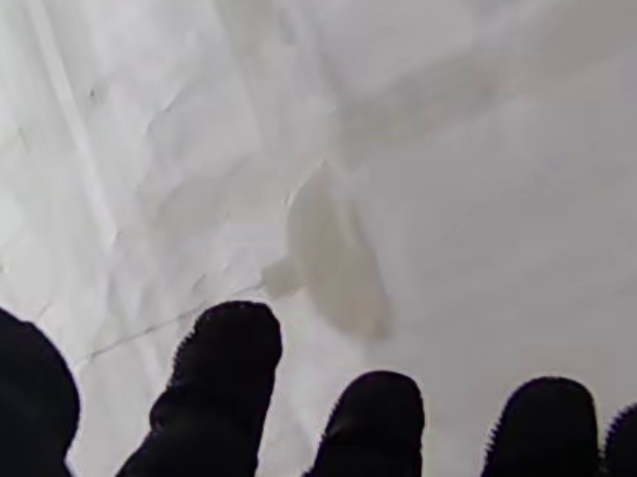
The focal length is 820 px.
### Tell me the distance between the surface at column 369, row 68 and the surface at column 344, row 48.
distance from the surface at column 369, row 68 to the surface at column 344, row 48 is roughly 27 millimetres

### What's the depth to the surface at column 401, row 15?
The surface at column 401, row 15 is at a depth of 648 millimetres.

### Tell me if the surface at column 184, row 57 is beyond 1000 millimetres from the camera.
no

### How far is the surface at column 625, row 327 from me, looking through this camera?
The distance between the lens and the surface at column 625, row 327 is 615 millimetres.

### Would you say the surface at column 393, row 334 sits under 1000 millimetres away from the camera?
yes

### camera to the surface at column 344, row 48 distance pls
The depth of the surface at column 344, row 48 is 660 millimetres.

